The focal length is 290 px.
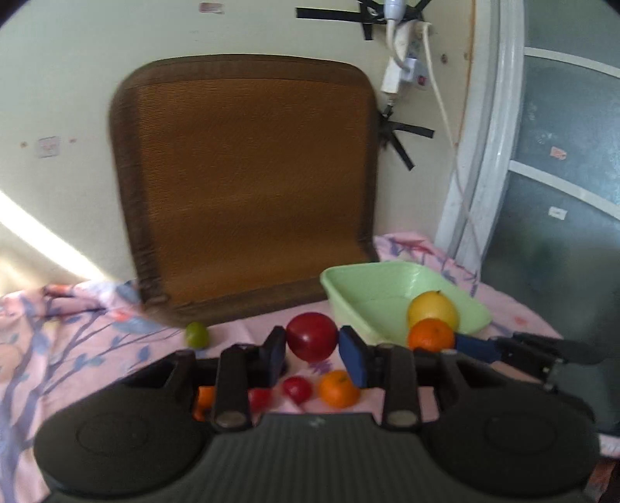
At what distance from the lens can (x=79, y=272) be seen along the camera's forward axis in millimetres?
299

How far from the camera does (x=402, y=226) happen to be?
0.588 metres

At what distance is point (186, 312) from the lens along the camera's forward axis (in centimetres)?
32.5

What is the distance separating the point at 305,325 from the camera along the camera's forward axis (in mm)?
143

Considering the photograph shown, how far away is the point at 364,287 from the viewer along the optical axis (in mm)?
401

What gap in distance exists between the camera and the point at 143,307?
327 millimetres

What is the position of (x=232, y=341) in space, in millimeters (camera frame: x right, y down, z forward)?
(-91, 82, 297)

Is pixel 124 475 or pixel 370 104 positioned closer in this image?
pixel 124 475

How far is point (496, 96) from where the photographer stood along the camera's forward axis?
18.79 inches

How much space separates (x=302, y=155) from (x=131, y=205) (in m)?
0.239

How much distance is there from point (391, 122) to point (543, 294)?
470 millimetres

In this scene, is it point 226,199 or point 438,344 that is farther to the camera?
point 226,199

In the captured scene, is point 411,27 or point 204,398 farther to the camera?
point 411,27

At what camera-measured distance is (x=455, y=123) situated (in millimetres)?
536

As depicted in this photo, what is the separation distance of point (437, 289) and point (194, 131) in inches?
14.93

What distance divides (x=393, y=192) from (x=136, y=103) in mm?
458

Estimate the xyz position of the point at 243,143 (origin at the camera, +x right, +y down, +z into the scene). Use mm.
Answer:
(-93, -156, 336)

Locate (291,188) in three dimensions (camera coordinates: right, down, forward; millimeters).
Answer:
(-35, -110, 397)

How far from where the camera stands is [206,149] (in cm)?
31.6

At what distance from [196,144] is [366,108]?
258 mm

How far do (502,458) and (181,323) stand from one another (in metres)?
0.337

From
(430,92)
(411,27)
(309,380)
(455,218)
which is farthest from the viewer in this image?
(455,218)

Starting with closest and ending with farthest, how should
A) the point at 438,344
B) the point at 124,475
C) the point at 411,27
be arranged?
the point at 124,475, the point at 438,344, the point at 411,27
